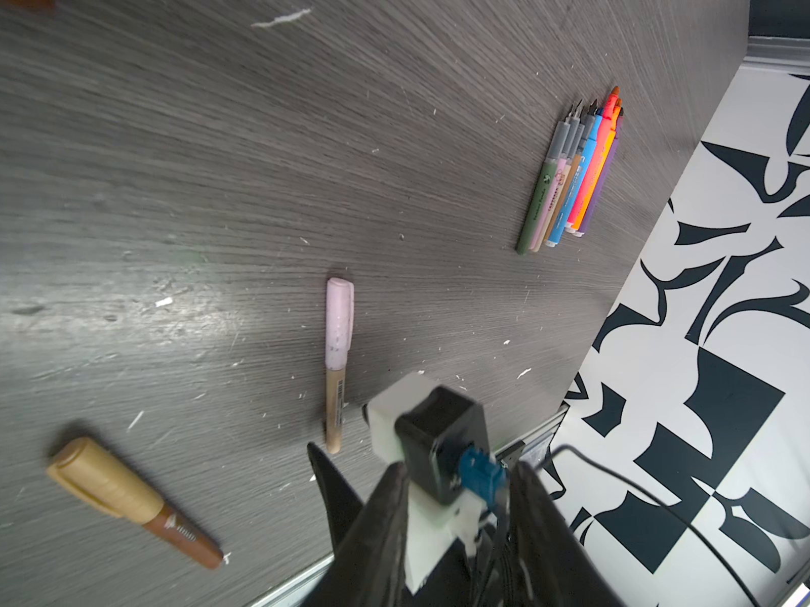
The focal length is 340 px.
How far is the brown cap @ (x=85, y=469) from where the fingertips are?
Answer:
~0.156 metres
How much lateral travel brings the tool tip in line with the pale pink pen cap @ (x=338, y=287)?
Answer:
0.066 metres left
In the picture from the camera on the wrist, what's the up/down difference between the pale pink pen cap @ (x=338, y=287) and the gripper's direction line?
Answer:
0.003 metres up
How much more must the gripper move forward for its fingers to be level with the pale pink pen cap @ (x=338, y=287)?
Answer:
~0.112 metres
